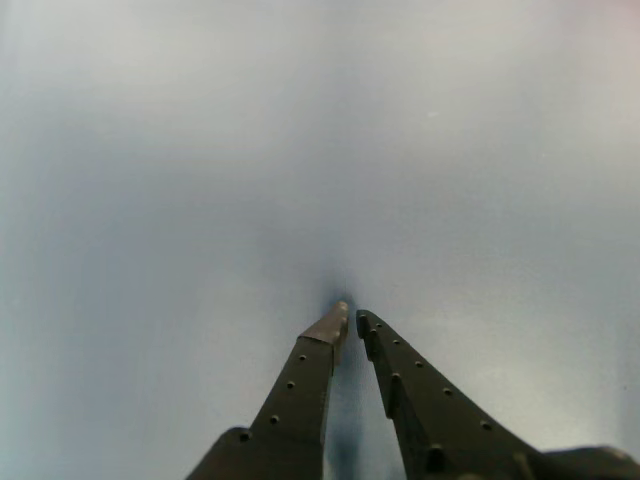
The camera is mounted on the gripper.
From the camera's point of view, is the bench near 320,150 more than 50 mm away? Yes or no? yes
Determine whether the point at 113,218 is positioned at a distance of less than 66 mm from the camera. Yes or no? no
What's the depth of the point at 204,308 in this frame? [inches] ~4.7 in
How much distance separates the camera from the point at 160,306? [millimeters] ~122 mm
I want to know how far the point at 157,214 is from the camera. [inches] ~4.9 in
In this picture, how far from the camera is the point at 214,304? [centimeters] ~12.0 cm
